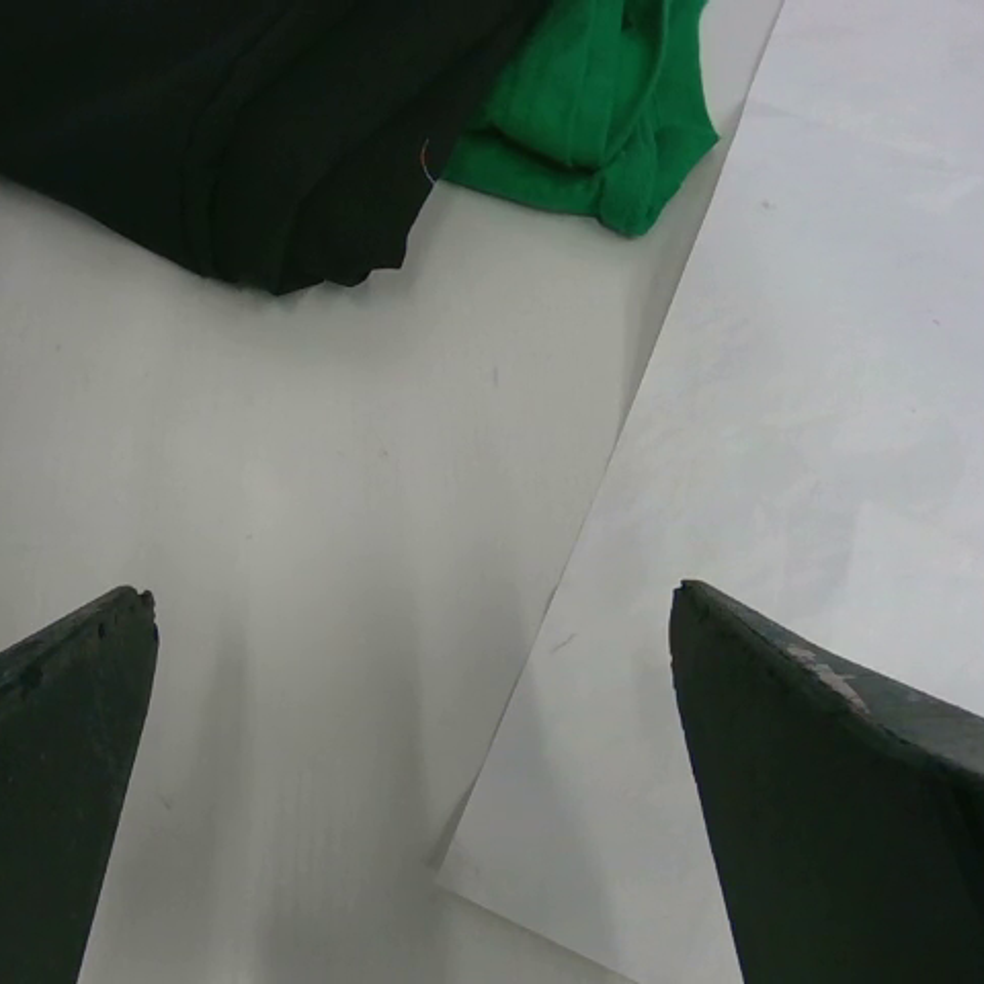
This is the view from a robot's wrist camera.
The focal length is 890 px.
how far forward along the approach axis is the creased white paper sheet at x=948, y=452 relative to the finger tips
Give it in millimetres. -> about 71mm
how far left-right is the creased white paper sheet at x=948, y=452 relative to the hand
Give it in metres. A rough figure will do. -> right by 0.14m
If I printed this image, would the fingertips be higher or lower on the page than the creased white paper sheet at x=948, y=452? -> lower
